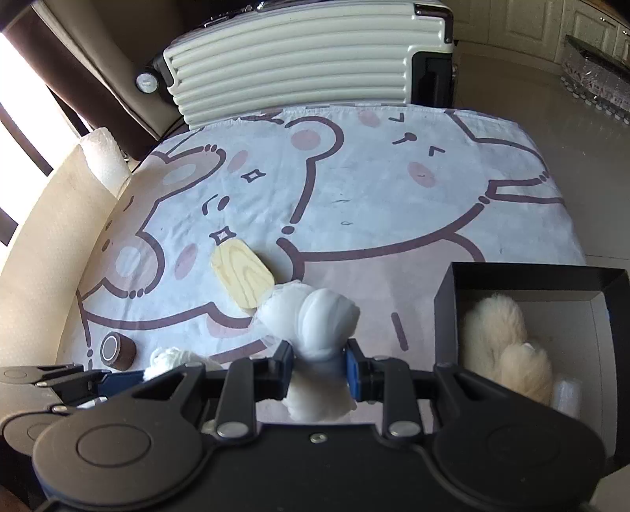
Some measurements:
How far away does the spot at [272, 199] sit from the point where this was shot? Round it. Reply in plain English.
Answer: Somewhere near 31 cm.
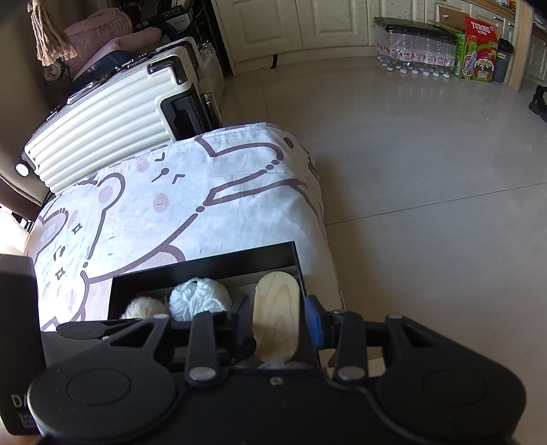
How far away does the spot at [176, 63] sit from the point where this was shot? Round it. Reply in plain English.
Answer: Somewhere near 33 cm.
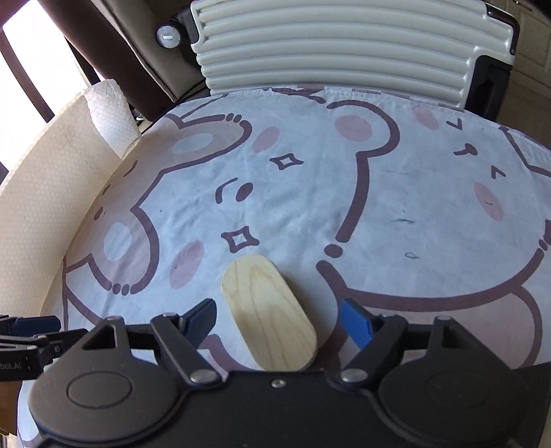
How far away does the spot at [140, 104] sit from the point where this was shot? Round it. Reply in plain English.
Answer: Somewhere near 39 cm.
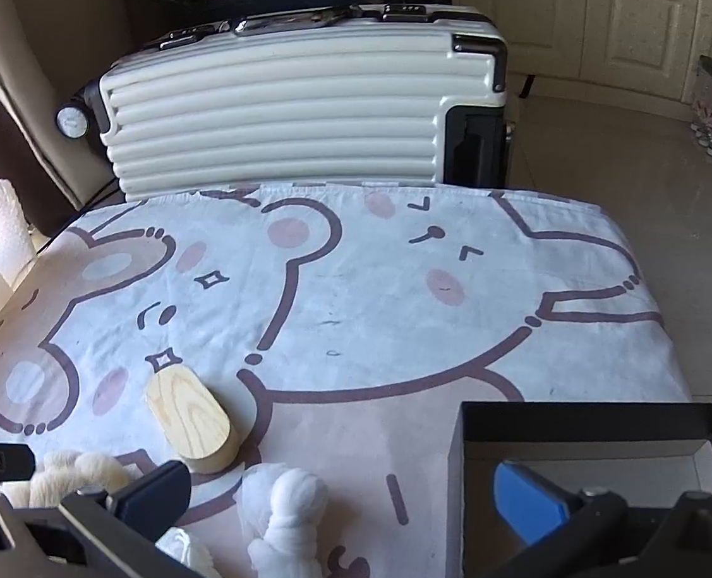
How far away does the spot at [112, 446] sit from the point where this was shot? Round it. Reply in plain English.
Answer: Somewhere near 30 cm.
